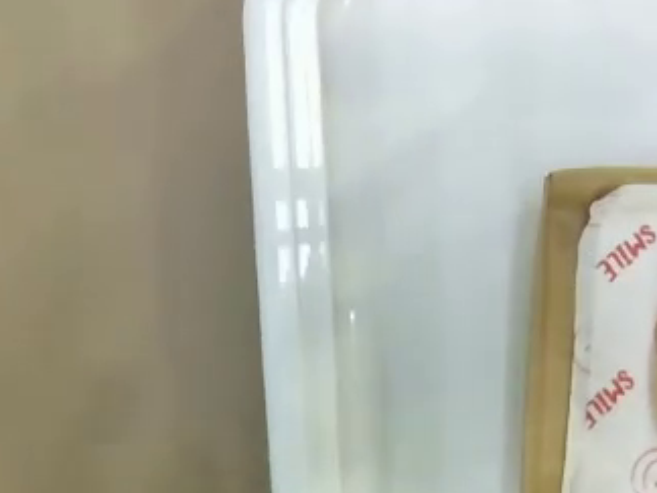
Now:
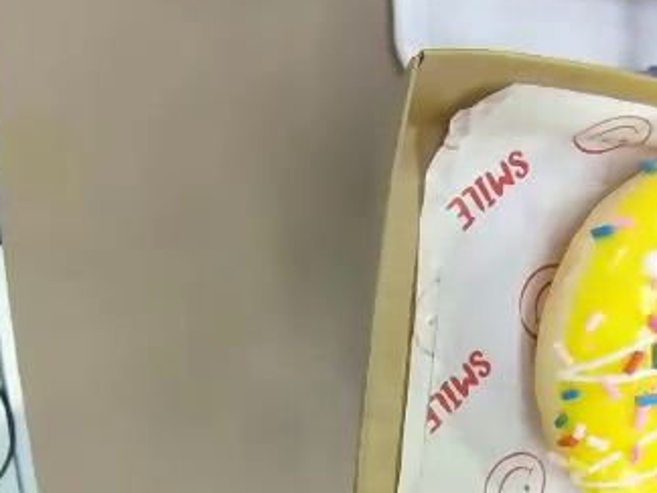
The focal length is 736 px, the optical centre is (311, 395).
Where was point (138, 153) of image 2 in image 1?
out of view
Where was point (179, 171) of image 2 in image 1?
out of view
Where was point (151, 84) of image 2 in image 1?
out of view
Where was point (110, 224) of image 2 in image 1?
out of view
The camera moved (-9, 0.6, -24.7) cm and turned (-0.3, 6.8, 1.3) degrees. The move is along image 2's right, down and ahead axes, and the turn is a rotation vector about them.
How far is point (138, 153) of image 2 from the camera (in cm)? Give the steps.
In image 1: out of view, so can't triangulate
Depth by eye ≈ 41.3 cm
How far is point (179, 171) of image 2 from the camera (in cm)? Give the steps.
In image 1: out of view, so can't triangulate
Depth by eye ≈ 41.8 cm
